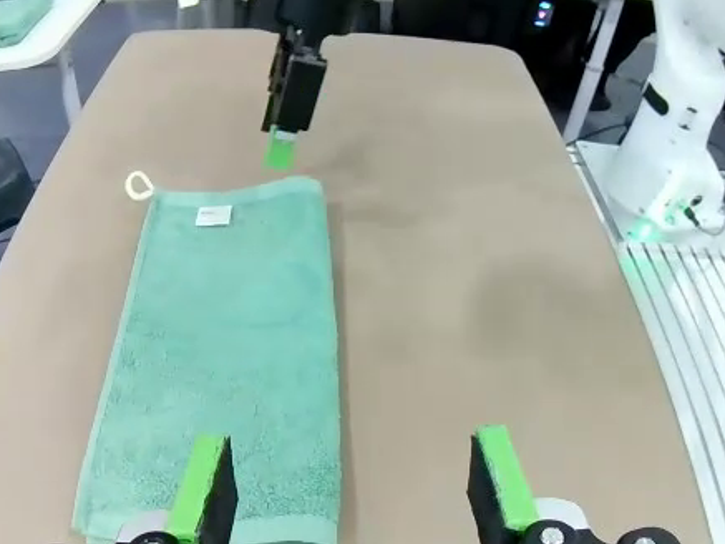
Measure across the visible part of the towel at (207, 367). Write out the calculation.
True span ≈ 17.5 cm
Opposite edges: (110, 367), (337, 367)
Span in pixels = 337 − 110 = 227 px
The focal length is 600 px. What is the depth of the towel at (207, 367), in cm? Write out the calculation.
Distance = focal length × true span / span in pixels = 600 × 17.5 / 227 = 46.3 cm
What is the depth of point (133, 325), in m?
0.466
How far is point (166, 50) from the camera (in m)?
0.792
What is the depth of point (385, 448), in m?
0.415
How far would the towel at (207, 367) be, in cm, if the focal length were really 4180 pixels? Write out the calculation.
Distance = focal length × true span / span in pixels = 4180 × 17.5 / 227 = 322.2 cm
